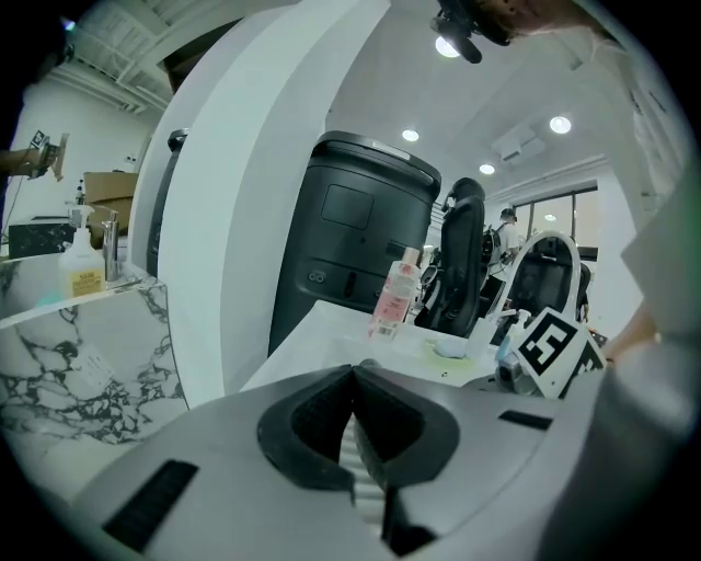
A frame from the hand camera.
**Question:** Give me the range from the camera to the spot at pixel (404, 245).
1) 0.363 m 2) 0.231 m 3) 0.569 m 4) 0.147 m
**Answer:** 3) 0.569 m

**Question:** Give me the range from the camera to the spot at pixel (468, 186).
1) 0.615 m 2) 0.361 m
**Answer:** 1) 0.615 m

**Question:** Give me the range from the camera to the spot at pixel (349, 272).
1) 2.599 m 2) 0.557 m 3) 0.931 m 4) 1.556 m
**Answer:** 2) 0.557 m

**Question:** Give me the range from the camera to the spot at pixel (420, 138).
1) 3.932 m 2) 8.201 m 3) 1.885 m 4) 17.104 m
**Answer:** 1) 3.932 m

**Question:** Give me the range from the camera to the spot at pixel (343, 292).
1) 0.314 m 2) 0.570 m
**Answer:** 2) 0.570 m

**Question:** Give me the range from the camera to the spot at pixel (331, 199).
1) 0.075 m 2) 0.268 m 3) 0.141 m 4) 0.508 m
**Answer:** 4) 0.508 m

